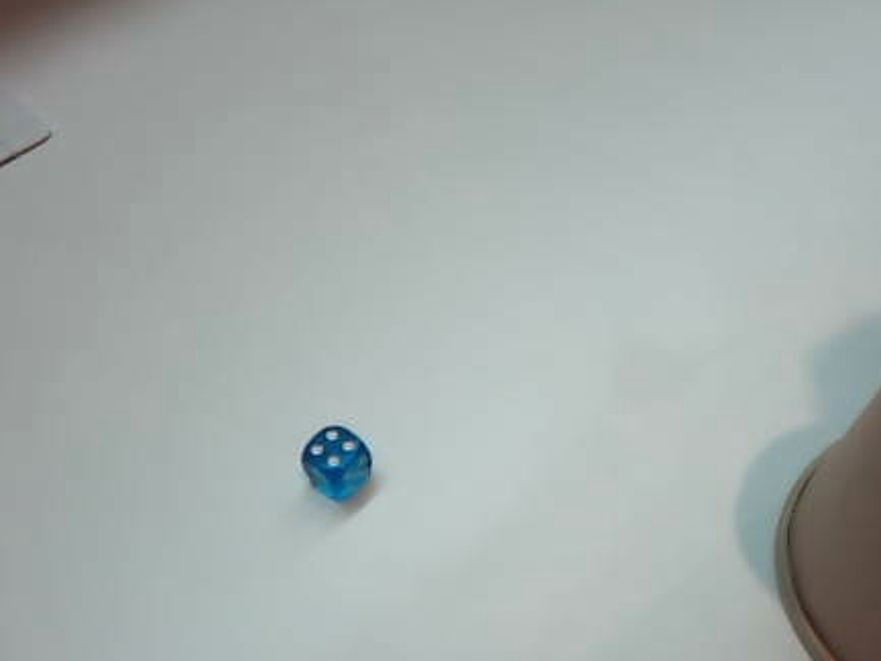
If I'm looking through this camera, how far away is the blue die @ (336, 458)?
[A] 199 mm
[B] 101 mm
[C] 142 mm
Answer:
[A]
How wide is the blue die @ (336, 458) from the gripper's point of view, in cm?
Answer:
1.5 cm
